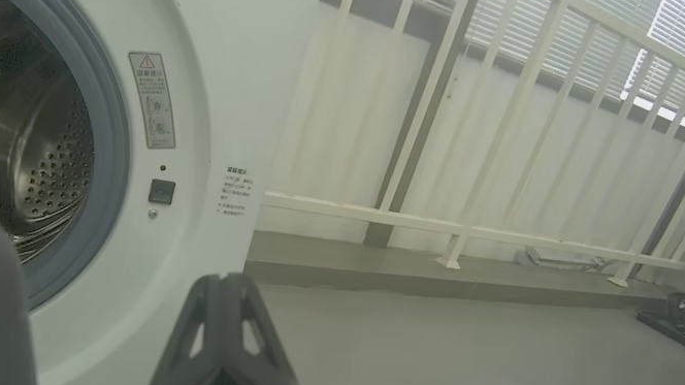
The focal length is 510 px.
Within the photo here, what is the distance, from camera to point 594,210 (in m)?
2.376

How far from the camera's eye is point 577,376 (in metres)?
1.582

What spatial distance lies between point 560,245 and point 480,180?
62.6 cm

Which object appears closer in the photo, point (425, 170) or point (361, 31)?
point (361, 31)

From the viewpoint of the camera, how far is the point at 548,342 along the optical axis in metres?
1.774

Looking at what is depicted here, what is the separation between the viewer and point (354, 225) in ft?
6.330

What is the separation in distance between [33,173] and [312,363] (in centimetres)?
72.2

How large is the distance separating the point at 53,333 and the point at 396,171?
1458 mm

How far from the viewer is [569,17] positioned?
1.895m

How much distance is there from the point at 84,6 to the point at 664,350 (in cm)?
235.2

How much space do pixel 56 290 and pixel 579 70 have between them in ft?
6.535

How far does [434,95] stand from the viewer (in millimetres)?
1765

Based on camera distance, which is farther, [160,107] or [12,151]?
[12,151]

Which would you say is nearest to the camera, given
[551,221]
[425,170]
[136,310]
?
[136,310]

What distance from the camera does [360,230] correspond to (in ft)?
6.425

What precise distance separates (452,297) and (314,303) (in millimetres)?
642

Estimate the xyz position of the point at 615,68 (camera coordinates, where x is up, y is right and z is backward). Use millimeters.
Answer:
(444, 977, -2102)

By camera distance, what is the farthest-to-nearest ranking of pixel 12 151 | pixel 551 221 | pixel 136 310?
pixel 551 221 → pixel 12 151 → pixel 136 310

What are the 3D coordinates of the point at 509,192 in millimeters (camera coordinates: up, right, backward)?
(-10, 611, -2071)

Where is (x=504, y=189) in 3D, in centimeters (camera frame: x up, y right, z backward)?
(0.2, 59.2, -205.5)

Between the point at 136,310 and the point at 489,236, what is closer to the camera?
the point at 136,310

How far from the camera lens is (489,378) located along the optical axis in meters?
1.366

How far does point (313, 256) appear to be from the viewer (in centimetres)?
163.5
